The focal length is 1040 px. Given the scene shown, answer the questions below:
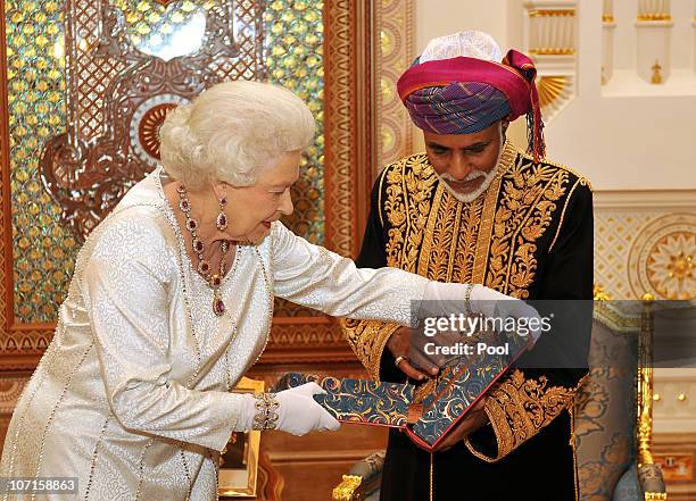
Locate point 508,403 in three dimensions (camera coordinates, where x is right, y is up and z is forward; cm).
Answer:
(40, -38, 262)

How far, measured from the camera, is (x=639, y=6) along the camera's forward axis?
4527 millimetres

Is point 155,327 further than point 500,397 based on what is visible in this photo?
No

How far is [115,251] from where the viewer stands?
217 centimetres

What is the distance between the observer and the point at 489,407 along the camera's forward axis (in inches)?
103

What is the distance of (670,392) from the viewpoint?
14.9 ft

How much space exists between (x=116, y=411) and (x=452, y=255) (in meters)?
1.06

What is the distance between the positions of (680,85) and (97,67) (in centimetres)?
251

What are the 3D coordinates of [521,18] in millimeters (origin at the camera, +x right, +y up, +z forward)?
(711, 952, 4285)

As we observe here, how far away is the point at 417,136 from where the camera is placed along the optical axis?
4562 mm

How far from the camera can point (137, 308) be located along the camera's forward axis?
2.15 meters

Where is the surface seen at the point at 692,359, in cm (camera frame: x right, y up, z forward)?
(124, -39, 378)

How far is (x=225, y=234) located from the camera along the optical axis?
2340 millimetres

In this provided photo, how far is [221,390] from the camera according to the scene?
2.45 m

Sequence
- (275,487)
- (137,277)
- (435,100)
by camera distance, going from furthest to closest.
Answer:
(275,487) > (435,100) > (137,277)

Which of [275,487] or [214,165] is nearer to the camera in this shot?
[214,165]

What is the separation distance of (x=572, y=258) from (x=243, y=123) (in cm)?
97

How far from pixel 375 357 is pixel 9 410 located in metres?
2.43

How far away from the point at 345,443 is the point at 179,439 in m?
2.48

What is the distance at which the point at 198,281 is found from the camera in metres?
2.37

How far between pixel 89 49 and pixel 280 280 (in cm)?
226

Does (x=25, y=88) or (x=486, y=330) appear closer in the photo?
(x=486, y=330)

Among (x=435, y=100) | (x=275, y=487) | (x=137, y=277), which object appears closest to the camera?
(x=137, y=277)
